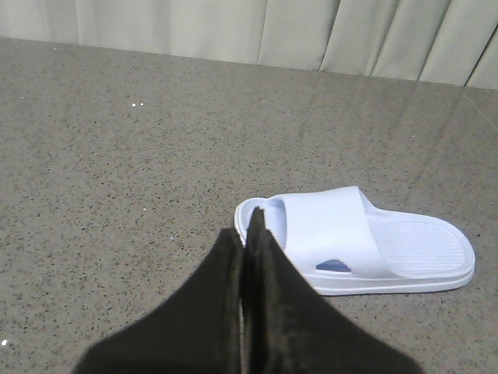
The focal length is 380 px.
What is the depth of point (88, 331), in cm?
29.8
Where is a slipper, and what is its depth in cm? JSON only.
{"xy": [350, 247], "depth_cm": 33.5}
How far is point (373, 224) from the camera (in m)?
0.394
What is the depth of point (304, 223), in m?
0.356
